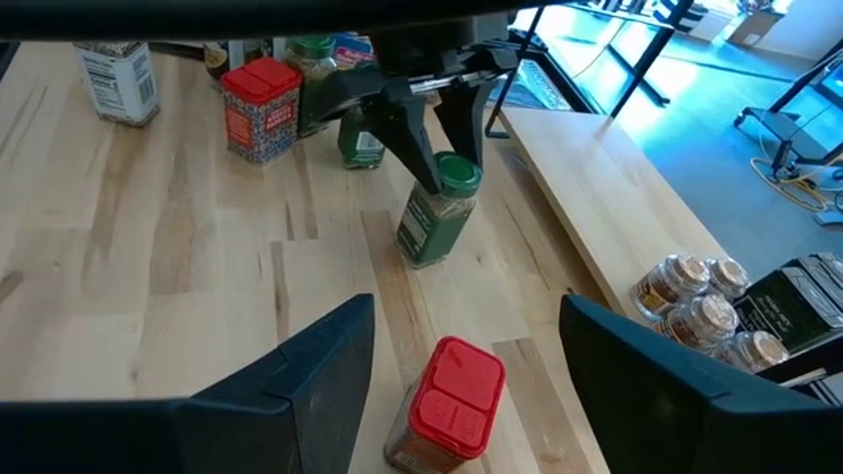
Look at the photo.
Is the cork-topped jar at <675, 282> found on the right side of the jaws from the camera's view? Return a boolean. True
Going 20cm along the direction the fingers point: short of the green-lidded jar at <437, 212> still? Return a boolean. True
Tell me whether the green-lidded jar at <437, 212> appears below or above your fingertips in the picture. In the picture, the green-lidded jar at <437, 212> is above the fingertips.
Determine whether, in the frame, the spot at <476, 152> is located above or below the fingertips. In the frame, the spot at <476, 152> is above the fingertips.
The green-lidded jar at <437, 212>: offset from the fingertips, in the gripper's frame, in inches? You'd move 0.2in left, 1.8in down and 9.4in forward.
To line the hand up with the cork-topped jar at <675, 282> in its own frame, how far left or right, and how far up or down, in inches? Move the gripper 7.7in right and 4.1in down.
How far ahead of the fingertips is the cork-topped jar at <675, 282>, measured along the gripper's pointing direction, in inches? Still 8.9in.
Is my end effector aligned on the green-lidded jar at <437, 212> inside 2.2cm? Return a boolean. False
